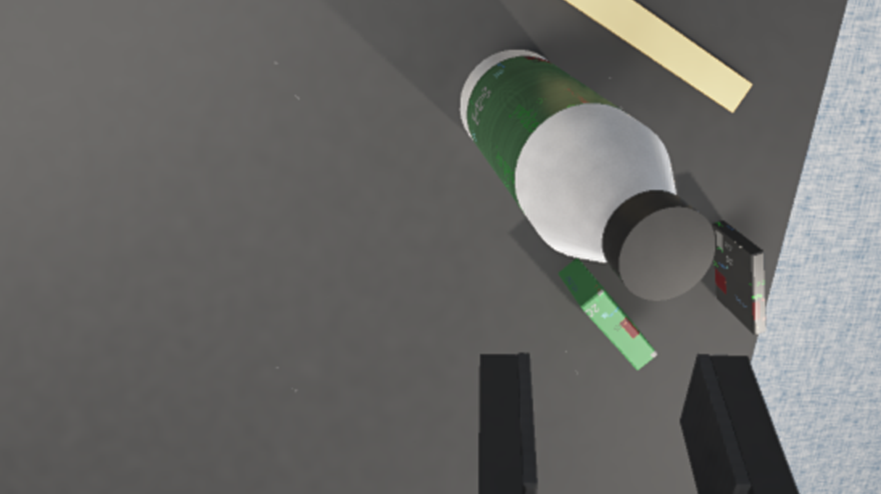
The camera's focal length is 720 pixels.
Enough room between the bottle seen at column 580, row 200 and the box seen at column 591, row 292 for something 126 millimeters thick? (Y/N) N
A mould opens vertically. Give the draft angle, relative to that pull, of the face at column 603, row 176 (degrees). 23
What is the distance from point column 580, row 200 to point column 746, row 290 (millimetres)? 205
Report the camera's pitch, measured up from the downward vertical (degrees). 29
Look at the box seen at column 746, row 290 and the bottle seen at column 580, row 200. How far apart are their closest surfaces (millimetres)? 115
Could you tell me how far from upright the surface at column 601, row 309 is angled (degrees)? 90
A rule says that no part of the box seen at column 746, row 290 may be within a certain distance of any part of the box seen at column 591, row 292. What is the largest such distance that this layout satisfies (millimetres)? 55
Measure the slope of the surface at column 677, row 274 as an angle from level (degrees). 0
